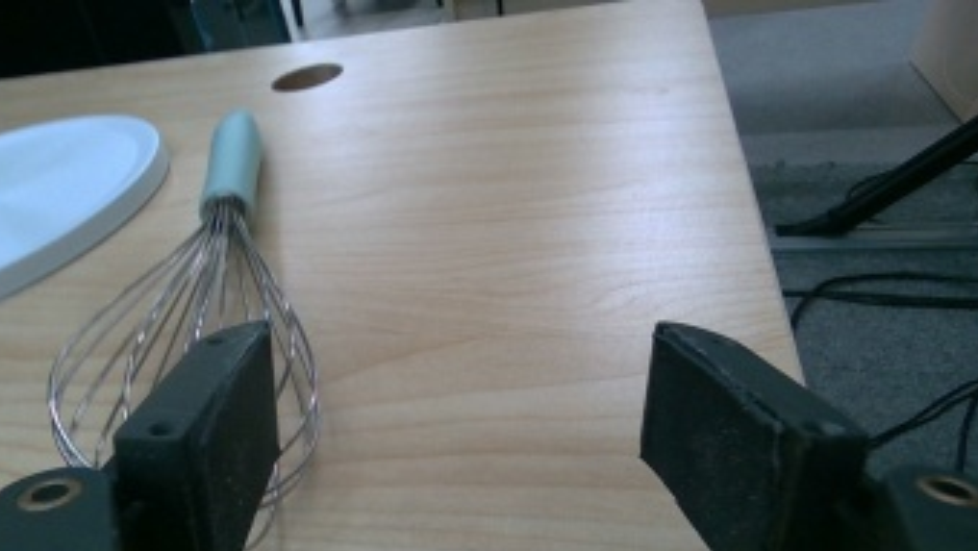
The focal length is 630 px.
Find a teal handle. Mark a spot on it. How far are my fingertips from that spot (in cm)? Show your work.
Where the fingertips would meet: at (474, 382), depth: about 11.2 cm
Teal handle: at (235, 165), depth: about 27.3 cm
Forward = object depth - fingertip depth = 27.3 - 11.2 = 16.1 cm
Right of the fingertips: about -9.2 cm
Down from the fingertips: about -8.5 cm
Straight-line distance = sqrt(forward^2 + right^2 + down^2) = sqrt(16.1^2 + (-9.2)^2 + (-8.5)^2) = 20.4 cm
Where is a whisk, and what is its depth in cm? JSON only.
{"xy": [137, 338], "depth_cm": 22.5}
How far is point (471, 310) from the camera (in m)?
0.206
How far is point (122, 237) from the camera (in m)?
0.292
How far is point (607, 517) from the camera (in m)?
0.142
